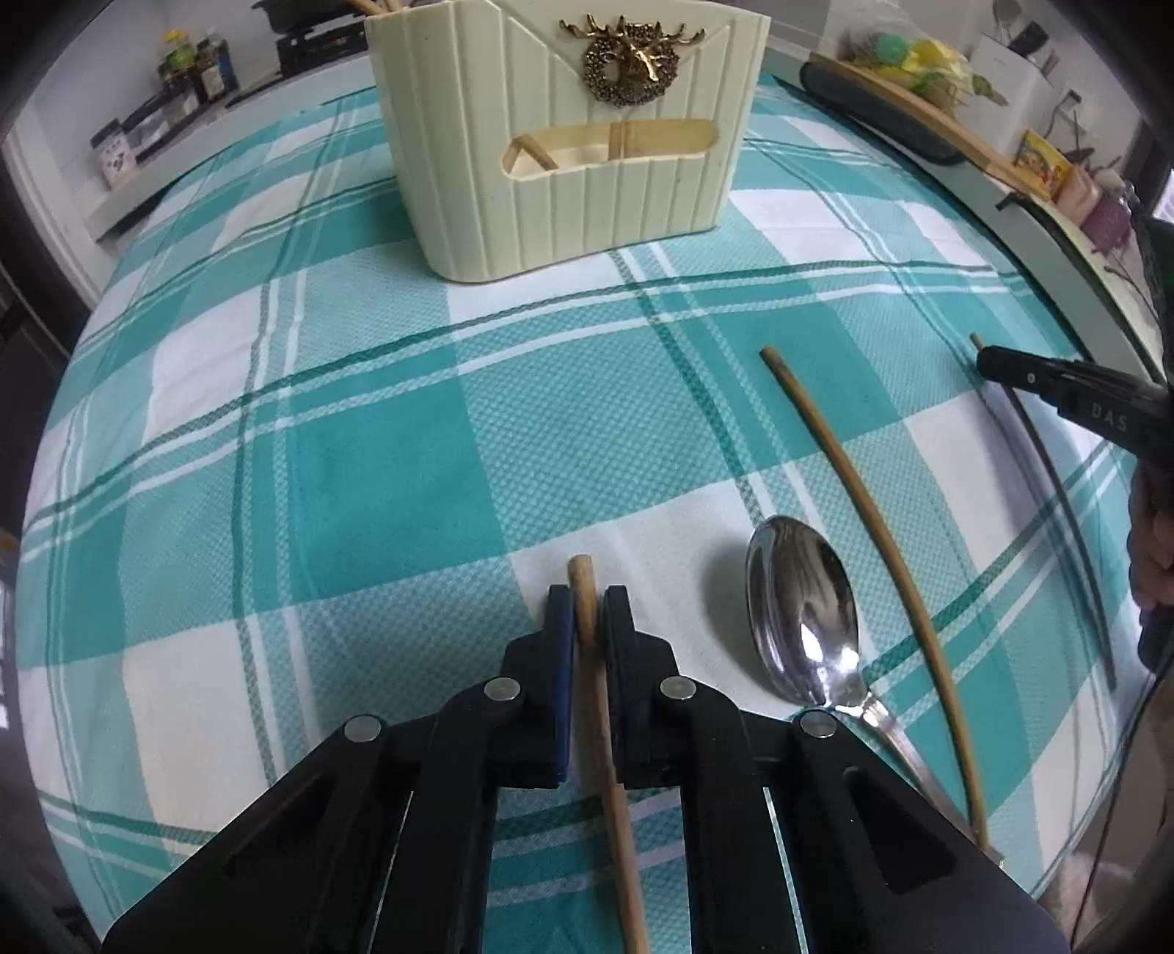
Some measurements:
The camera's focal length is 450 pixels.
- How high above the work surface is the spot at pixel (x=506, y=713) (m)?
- about 0.042 m
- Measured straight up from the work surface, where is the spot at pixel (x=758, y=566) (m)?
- about 0.026 m
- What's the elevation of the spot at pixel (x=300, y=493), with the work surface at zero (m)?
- about 0.000 m
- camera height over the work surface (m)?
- about 0.125 m
